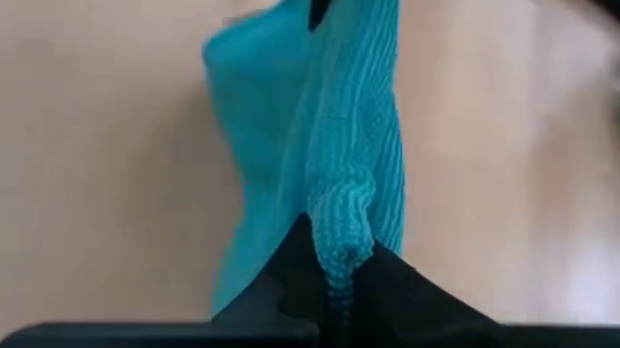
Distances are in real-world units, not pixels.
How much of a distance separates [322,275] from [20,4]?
0.192 metres

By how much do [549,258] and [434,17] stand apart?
0.203 meters

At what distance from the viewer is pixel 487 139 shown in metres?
0.332

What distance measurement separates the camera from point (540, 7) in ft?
1.382

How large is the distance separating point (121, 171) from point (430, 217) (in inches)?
7.49

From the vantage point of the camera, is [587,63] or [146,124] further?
[587,63]

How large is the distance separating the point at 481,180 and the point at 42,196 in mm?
277

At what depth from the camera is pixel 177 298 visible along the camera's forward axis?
188mm

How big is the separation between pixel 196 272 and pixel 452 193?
18.4 cm

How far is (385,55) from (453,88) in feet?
0.768

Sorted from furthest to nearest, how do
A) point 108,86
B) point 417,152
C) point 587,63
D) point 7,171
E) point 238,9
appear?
point 587,63, point 417,152, point 238,9, point 108,86, point 7,171

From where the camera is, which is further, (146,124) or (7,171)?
(146,124)

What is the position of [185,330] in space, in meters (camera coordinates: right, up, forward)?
(-0.011, -0.013, 0.036)

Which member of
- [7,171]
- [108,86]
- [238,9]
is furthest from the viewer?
[238,9]

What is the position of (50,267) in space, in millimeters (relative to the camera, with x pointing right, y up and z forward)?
(-106, -38, 165)

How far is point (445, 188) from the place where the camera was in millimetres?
296

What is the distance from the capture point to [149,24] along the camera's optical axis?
210mm

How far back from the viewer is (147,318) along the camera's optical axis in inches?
7.08

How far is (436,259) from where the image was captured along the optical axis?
0.907 ft

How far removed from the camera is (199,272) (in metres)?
0.196

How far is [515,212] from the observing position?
1.079 feet

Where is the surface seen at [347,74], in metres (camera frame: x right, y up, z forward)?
(0.009, 0.024, 0.105)
